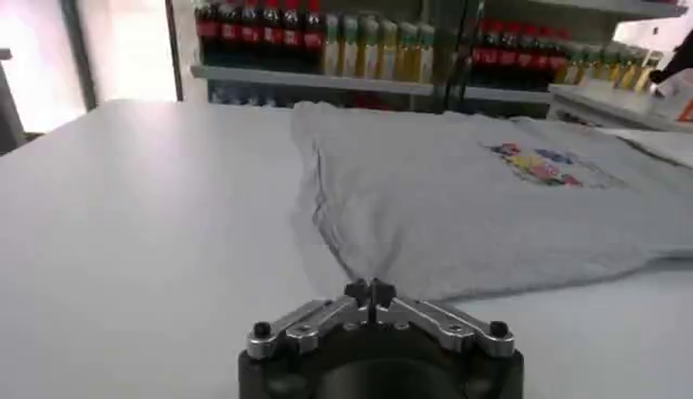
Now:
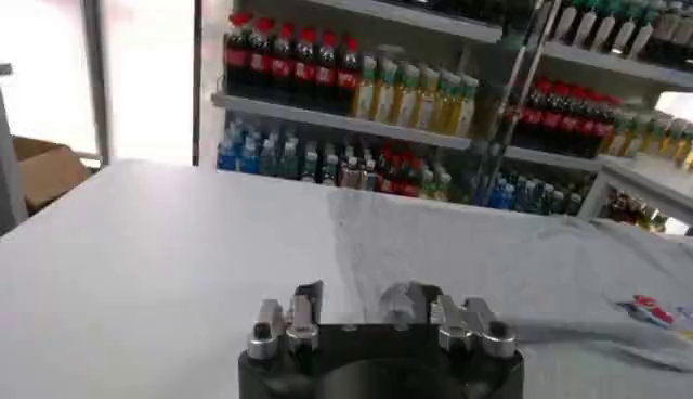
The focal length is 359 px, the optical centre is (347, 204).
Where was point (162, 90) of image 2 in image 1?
[147, 74]
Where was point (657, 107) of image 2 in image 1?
[615, 39]
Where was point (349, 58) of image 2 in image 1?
[312, 18]
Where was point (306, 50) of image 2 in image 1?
[272, 15]
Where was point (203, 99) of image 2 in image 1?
[183, 72]
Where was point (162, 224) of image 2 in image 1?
[153, 131]
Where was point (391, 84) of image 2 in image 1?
[354, 39]
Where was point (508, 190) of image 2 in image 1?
hidden
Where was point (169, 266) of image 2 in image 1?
[159, 148]
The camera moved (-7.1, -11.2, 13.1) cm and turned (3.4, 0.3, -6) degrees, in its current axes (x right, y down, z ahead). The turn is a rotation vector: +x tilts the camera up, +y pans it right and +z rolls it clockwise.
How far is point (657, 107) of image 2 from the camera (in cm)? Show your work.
In image 1: (615, 39)
Lens distortion: small
Corrected for the turn = (615, 39) rotated by (-3.4, -0.3, 6) degrees = (620, 92)
Disparity in x = 620 - 657 = -37 px
Pixels from centre = 620 - 347 = 273 px
Depth = (focal length * move right - pixels from centre * move ahead) / disparity = (359 * (-7.1) - 273 * 13.1) / (-37) = (-2548.9 - 3576.3) / (-37) = -6125.2 / (-37) = 165.5 cm
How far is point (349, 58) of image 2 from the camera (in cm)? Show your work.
In image 1: (312, 18)
Lens distortion: small
Corrected for the turn = (312, 18) rotated by (-3.4, -0.3, 6) degrees = (329, 42)
Disparity in x = 329 - 349 = -20 px
Pixels from centre = 329 - 347 = -18 px
Depth = (focal length * move right - pixels from centre * move ahead) / disparity = (359 * (-7.1) - (-18) * 13.1) / (-20) = (-2548.9 - (-235.8)) / (-20) = -2313.1 / (-20) = 115.7 cm
